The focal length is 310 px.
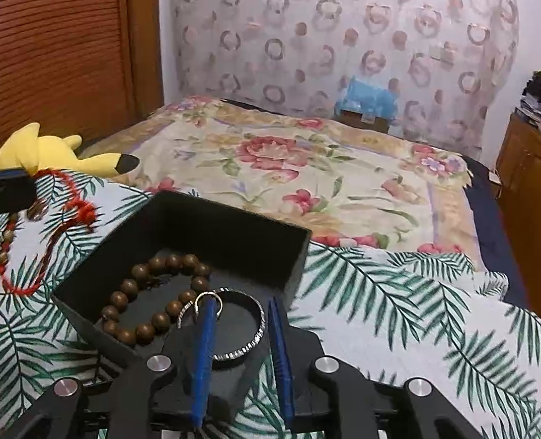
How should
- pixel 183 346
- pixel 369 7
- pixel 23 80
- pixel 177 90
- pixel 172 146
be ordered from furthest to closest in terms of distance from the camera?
pixel 177 90 → pixel 369 7 → pixel 172 146 → pixel 23 80 → pixel 183 346

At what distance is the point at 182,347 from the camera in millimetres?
87

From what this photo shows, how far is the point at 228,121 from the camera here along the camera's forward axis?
128.0cm

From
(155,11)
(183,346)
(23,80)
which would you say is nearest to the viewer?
(183,346)

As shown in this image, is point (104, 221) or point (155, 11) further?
point (155, 11)

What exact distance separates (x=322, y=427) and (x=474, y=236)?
3.080ft

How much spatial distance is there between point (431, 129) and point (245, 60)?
1325 mm

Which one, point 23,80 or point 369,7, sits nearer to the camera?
point 23,80

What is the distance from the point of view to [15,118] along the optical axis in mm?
677

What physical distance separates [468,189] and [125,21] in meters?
1.54

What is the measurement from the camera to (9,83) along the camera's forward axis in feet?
2.00

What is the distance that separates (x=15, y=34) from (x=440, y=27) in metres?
2.08

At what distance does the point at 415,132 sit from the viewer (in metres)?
1.79

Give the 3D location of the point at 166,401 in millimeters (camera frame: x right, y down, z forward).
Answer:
(-25, 46, 64)

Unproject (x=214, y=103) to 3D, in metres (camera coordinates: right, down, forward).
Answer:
(-0.261, -0.561, 1.380)

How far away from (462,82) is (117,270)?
206.1 cm

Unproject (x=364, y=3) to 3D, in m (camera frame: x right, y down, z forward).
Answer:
(0.610, -1.320, 1.468)

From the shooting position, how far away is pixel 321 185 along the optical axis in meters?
0.92

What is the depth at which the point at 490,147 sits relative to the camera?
1.65m

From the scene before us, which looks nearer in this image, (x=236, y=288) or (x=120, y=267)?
(x=120, y=267)

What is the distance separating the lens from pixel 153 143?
3.306 ft

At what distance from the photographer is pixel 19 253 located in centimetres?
24.0

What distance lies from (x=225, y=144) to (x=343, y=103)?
1062mm
